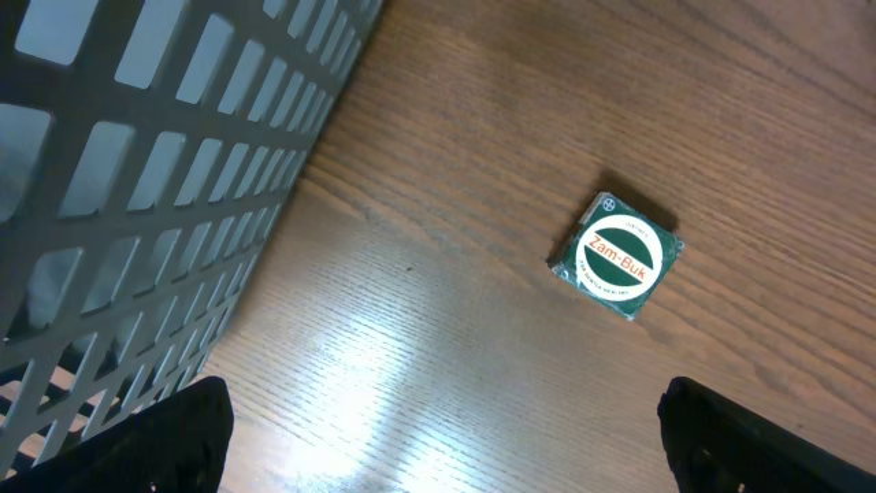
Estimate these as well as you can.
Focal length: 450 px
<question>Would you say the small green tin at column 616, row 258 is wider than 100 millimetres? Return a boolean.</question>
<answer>False</answer>
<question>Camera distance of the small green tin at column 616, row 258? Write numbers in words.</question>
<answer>Two hundred eighty-six millimetres</answer>
